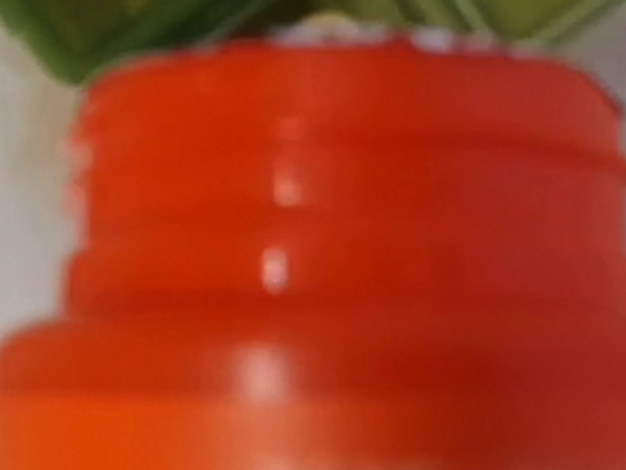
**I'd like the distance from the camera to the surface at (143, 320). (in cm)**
About 5.5 centimetres.

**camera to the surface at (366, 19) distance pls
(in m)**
About 0.126 metres.

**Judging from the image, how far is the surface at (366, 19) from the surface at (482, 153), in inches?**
About 2.8 inches.

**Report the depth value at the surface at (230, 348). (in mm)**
About 50 millimetres.

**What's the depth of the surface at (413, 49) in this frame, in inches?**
About 2.2 inches.

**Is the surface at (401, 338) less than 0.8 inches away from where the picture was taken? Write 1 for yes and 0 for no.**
0

